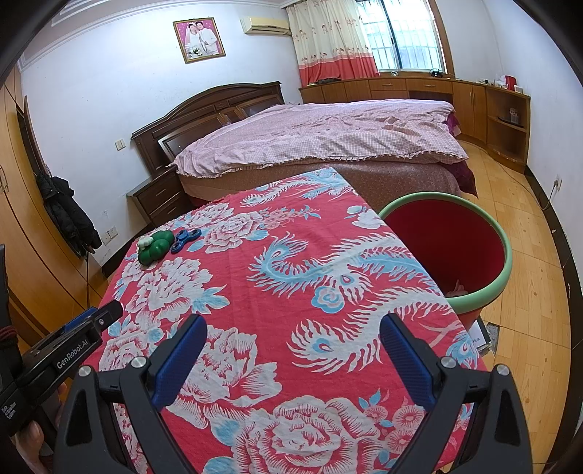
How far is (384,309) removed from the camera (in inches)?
7.87

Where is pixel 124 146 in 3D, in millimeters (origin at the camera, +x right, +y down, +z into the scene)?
(-1525, -972, 1424)

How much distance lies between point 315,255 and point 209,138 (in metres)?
1.961

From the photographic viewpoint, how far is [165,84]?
1.479m

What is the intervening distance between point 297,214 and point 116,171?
2.030 m

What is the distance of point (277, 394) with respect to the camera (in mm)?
165

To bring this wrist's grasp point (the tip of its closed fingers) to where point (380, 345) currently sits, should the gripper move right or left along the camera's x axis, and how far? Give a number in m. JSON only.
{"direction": "right", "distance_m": 0.077}

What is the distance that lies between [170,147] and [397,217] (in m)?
2.106

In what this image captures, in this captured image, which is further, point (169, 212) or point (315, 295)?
point (169, 212)

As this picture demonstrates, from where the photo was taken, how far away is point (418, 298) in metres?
0.195

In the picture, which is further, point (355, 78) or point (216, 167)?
point (355, 78)

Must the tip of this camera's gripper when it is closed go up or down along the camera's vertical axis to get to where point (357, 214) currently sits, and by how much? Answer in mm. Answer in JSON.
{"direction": "up", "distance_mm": 96}

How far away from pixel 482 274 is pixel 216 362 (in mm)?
456

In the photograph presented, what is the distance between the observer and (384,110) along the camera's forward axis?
1.232m

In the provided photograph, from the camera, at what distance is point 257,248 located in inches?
13.04

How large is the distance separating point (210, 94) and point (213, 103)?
0.388 feet

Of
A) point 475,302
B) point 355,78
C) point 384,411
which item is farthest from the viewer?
point 355,78

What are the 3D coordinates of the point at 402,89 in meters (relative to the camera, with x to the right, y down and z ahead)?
(1.409, -2.089, 2.022)

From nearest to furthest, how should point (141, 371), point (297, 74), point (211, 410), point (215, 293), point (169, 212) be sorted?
point (141, 371)
point (211, 410)
point (215, 293)
point (169, 212)
point (297, 74)

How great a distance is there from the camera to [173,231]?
47.6 cm

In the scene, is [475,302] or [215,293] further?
[215,293]

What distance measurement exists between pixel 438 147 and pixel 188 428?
88.2 centimetres

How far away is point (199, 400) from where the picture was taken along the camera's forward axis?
0.564ft

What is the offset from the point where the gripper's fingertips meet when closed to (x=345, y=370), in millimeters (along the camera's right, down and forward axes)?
(44, 62, 38)

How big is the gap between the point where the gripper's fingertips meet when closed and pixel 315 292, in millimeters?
114

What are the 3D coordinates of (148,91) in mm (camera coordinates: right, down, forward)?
(-1382, -1549, 1378)

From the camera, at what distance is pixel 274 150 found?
1033mm
